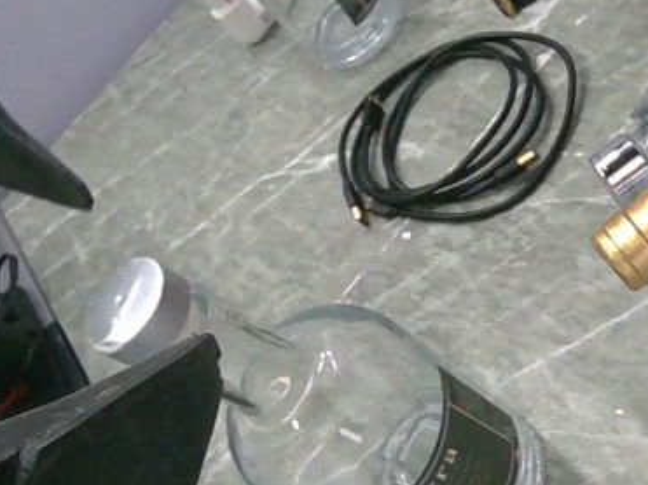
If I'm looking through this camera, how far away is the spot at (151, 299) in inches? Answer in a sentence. Looking through the camera, the spot at (151, 299) is about 9.7 inches away.
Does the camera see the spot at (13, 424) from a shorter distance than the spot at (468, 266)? yes
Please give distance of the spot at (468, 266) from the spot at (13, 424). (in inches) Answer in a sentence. The distance from the spot at (468, 266) to the spot at (13, 424) is 15.7 inches.
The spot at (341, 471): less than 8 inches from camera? no
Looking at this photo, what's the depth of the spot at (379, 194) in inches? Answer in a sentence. From the lens, the spot at (379, 194) is about 21.4 inches away.
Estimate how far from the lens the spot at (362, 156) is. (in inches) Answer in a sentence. Looking through the camera, the spot at (362, 156) is about 23.0 inches away.
